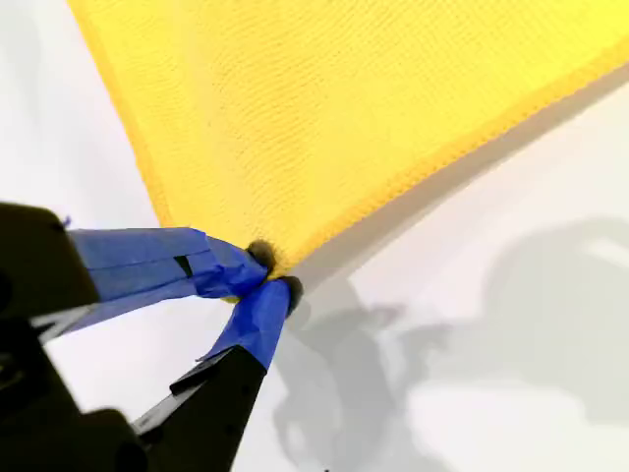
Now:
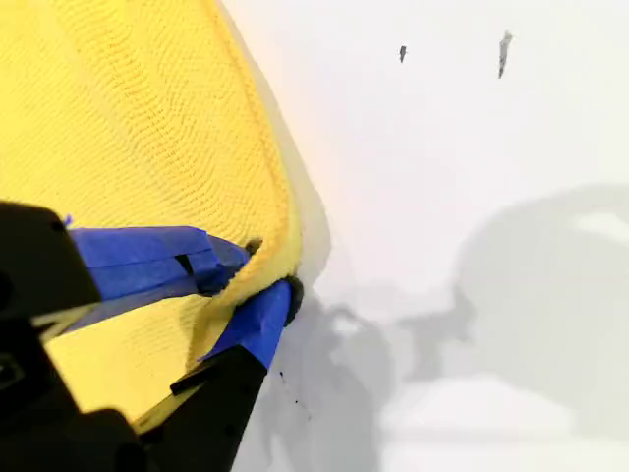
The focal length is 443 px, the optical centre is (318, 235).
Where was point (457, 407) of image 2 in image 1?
out of view
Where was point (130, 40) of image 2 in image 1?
out of view
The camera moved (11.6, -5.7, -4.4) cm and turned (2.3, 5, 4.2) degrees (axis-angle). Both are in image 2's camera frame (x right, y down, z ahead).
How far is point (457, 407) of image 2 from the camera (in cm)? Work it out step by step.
Same point in image 1: out of view, so can't triangulate
Depth by eye ~ 14.6 cm
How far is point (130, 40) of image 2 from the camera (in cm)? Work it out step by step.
Same point in image 1: out of view, so can't triangulate
Depth by eye ~ 15.7 cm
